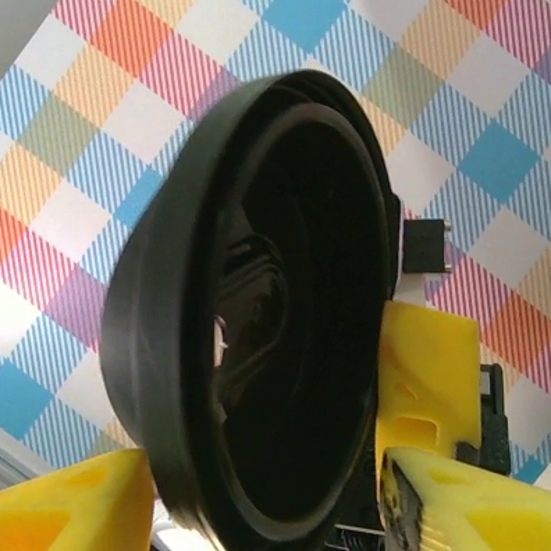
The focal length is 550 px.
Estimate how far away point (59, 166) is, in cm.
77.9
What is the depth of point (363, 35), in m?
0.768
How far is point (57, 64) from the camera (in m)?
0.771
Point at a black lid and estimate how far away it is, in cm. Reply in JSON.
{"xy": [265, 252], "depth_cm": 12.0}
